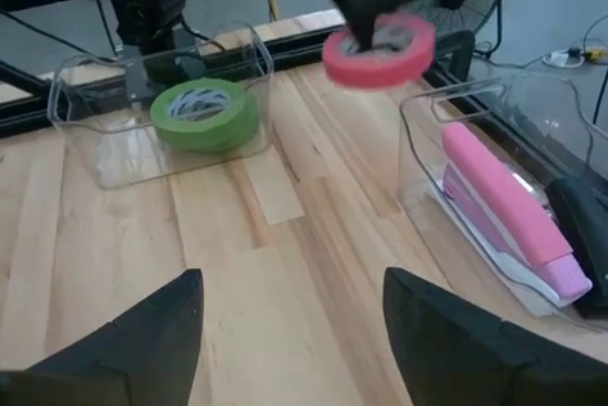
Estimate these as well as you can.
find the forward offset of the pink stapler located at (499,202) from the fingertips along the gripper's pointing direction approximately 23.3 centimeters
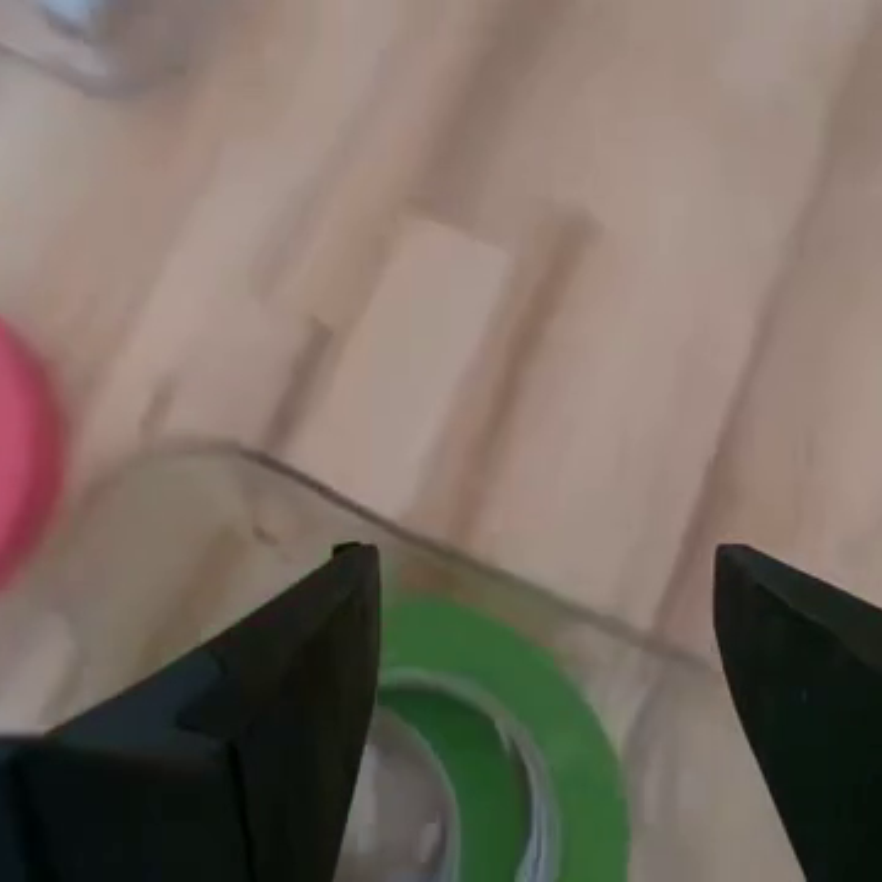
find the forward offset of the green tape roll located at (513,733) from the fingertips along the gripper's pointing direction approximately 7.6 centimeters
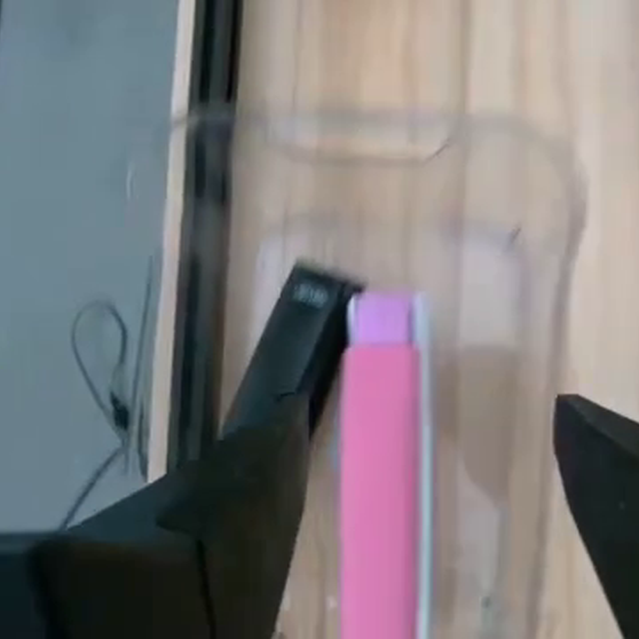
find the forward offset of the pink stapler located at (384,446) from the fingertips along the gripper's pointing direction approximately 10.4 centimeters
